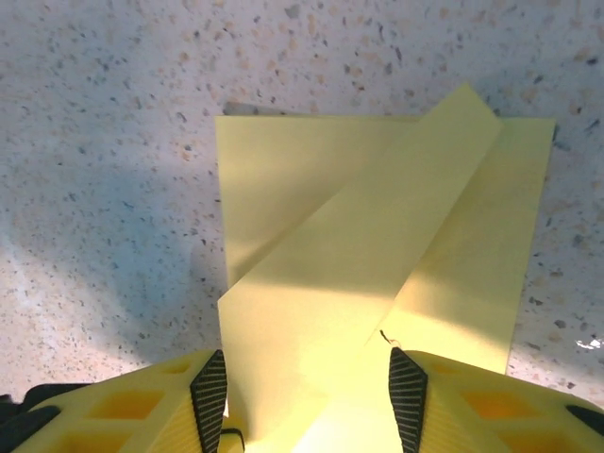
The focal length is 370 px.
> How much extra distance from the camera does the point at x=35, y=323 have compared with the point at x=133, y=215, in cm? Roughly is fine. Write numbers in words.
Eight centimetres
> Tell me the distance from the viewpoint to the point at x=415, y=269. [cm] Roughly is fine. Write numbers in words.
Ten centimetres
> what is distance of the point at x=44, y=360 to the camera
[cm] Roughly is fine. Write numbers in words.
Twenty-four centimetres
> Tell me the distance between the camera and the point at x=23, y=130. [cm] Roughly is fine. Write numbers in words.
Eighteen centimetres
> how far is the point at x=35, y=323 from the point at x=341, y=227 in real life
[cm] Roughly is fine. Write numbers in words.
Twenty-three centimetres
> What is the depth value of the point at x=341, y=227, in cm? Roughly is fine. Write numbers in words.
Ten centimetres
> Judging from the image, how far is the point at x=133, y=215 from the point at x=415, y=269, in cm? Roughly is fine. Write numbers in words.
Twelve centimetres
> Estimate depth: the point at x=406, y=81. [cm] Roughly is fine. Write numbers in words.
Nine centimetres
